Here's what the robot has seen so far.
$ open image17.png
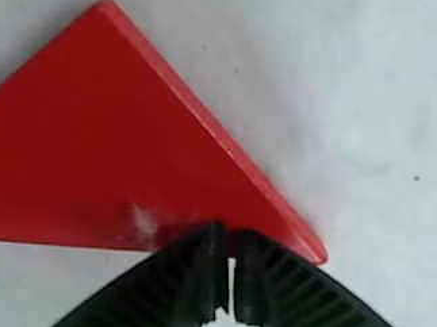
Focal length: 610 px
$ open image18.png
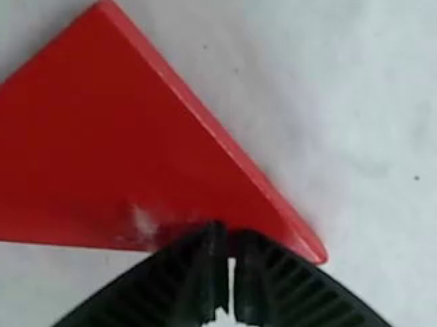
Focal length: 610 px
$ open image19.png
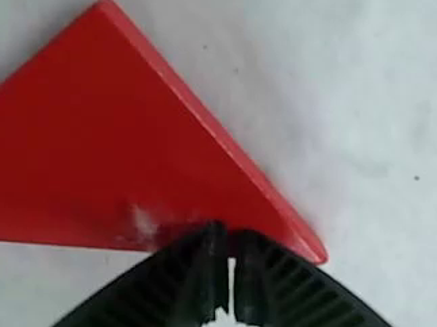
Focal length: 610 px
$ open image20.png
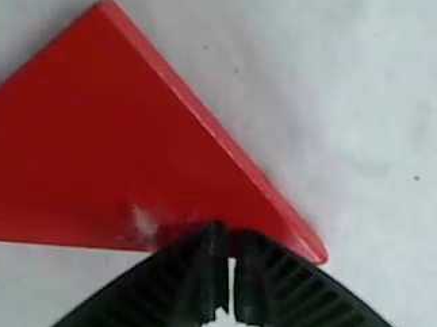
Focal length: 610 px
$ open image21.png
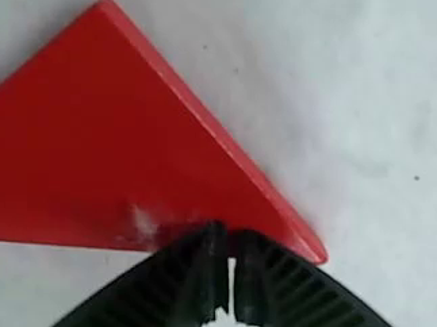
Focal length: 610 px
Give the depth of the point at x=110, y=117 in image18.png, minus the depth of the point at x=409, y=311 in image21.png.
-2.8 cm

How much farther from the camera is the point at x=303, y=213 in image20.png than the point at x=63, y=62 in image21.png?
2.2 cm

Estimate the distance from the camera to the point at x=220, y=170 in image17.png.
11.6 cm

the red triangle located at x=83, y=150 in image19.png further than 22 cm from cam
No

